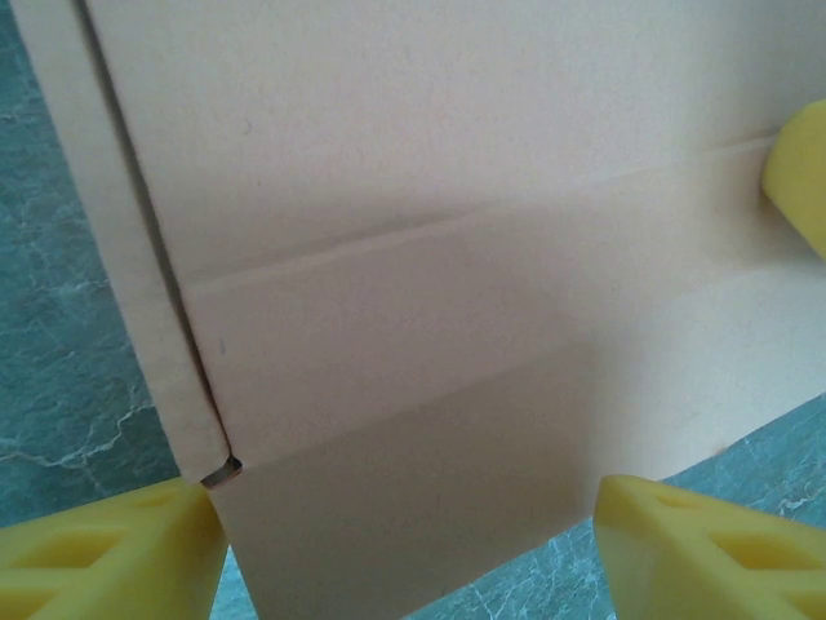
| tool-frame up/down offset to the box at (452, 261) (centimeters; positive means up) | 4.4 |
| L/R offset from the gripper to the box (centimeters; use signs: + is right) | 0.6 |
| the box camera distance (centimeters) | 8.1 |
